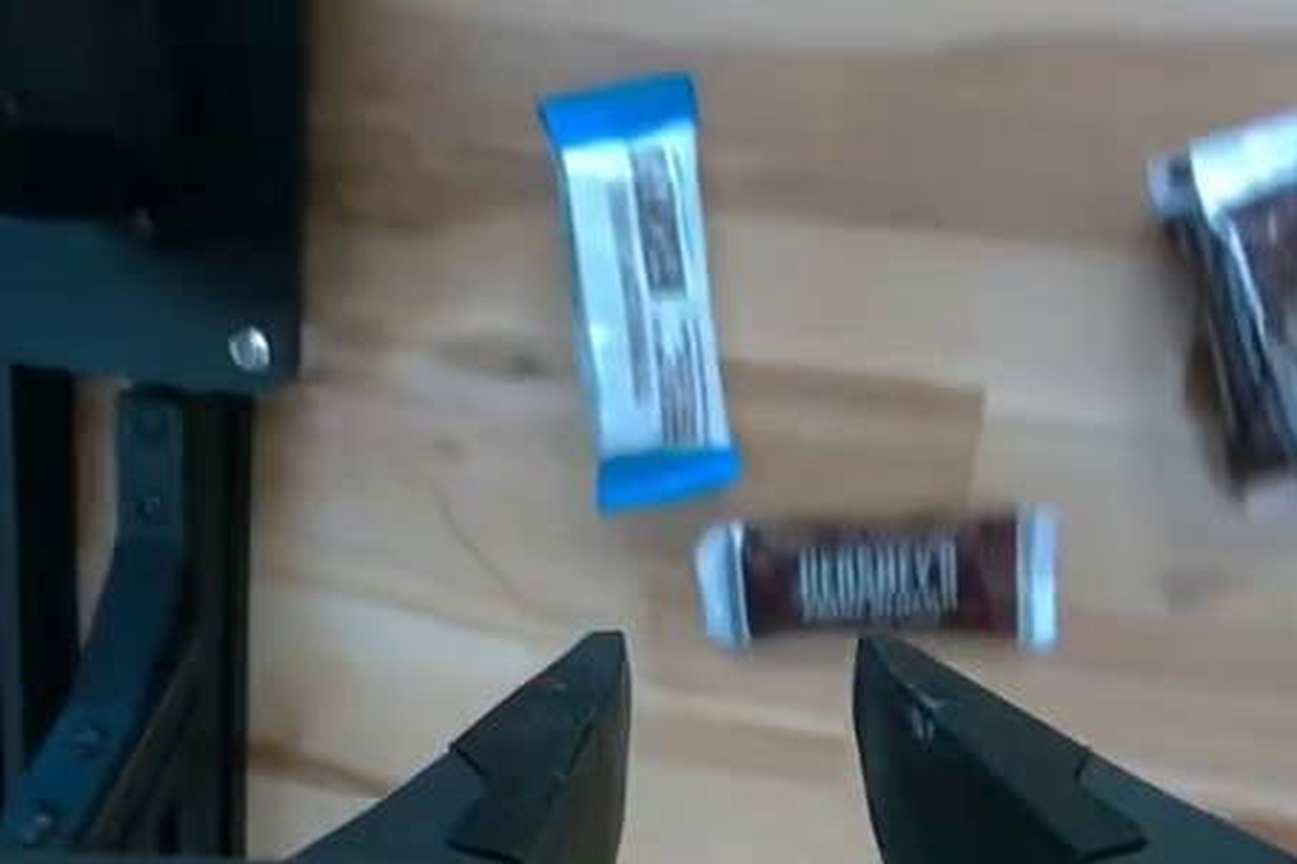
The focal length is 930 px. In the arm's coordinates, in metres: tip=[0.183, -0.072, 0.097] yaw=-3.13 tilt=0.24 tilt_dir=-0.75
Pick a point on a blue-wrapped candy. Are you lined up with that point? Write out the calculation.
Blue-wrapped candy: pixel (639, 295)
Where the gripper would land: (796, 519)
Error right in the image: about -0.034 m
Error up in the image: about 0.051 m
Image right, in the arm's axes = (cos(yaw), sin(yaw)) = (cos(-3.13), sin(-3.13)) = (-1.000, -0.012)
Image up, in the arm's axes = (-sin(yaw), cos(yaw)) = (0.012, -1.000)
Move = error right * image right + error up * image up = -0.034 * (-1.000, -0.012) + 0.051 * (0.012, -1.000) = (0.035, -0.051) m
Target = tip + move = (0.183, -0.072) + (0.035, -0.051) = (0.218, -0.123) m
Distance to move = sqrt(0.035^2 + (-0.051)^2) = 0.062 m
Lined up (within 0.02 m)? 0.062 >= 0.02, so no
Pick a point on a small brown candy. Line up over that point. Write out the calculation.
Small brown candy: pixel (879, 580)
Where the gripper would land: (796, 519)
Error right in the image: about 0.019 m
Error up in the image: about -0.013 m
Image right, in the arm's axes = (cos(yaw), sin(yaw)) = (cos(-3.13), sin(-3.13)) = (-1.000, -0.012)
Image up, in the arm's axes = (-sin(yaw), cos(yaw)) = (0.012, -1.000)
Move = error right * image right + error up * image up = 0.019 * (-1.000, -0.012) + (-0.013) * (0.012, -1.000) = (-0.019, 0.013) m
Target = tip + move = (0.183, -0.072) + (-0.019, 0.013) = (0.164, -0.059) m
Distance to move = sqrt((-0.019)^2 + 0.013^2) = 0.023 m
Lined up already (within 0.02 m)? 0.023 >= 0.02, so no
